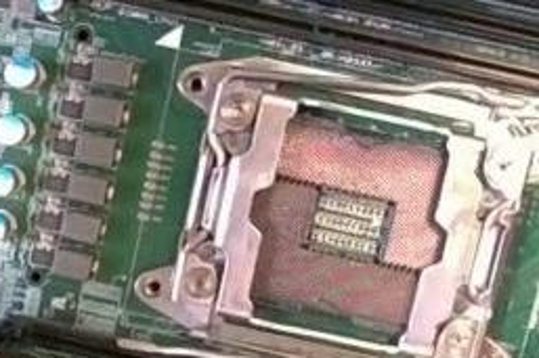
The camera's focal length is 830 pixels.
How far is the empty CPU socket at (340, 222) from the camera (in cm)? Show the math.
True size ≈ 8.1 cm
Opposite edges: (195, 193), (503, 255)
Size in the image = √((503 − 195)² + (255 − 193)²) = 314 px
Depth = focal length × true size / size in the image = 830 × 8.1 / 314 = 21.4 cm
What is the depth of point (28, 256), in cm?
22.7
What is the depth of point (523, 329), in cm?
21.9
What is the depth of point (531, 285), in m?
0.217
